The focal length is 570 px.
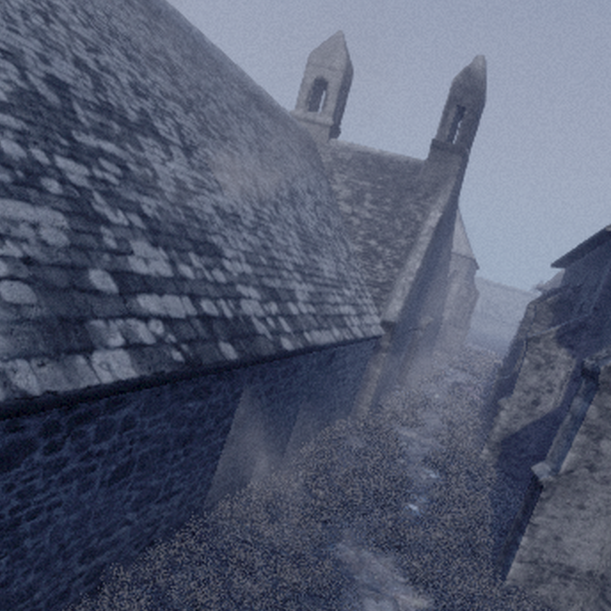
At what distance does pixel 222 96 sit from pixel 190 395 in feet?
33.1

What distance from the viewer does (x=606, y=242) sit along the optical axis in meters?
16.1

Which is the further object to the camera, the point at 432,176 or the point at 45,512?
the point at 432,176

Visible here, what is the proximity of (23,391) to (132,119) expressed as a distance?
5872 mm

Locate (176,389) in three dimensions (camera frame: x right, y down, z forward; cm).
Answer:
(-147, 101, 661)

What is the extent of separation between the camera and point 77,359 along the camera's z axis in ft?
16.1

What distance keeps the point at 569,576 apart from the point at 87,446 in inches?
294

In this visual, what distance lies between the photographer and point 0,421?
4336 millimetres

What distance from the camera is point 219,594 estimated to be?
6572mm

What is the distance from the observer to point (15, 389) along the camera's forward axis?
417 cm

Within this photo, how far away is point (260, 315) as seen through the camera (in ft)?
29.6

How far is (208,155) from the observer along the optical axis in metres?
11.2

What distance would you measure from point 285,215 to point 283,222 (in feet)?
1.74

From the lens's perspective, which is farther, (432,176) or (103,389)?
(432,176)

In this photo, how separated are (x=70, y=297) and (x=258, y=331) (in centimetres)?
358

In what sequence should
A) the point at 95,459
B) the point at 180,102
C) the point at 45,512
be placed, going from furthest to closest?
1. the point at 180,102
2. the point at 95,459
3. the point at 45,512

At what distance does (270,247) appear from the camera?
37.3 ft

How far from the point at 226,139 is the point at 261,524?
27.2 feet

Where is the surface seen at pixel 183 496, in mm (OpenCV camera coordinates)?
(-1631, 2603, 7535)

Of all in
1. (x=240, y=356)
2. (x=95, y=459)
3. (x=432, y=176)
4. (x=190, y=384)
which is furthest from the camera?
(x=432, y=176)

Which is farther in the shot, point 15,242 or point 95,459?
point 95,459

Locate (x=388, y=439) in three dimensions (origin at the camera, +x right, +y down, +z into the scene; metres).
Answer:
(2.21, 3.60, 14.62)

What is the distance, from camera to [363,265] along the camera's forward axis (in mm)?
18874
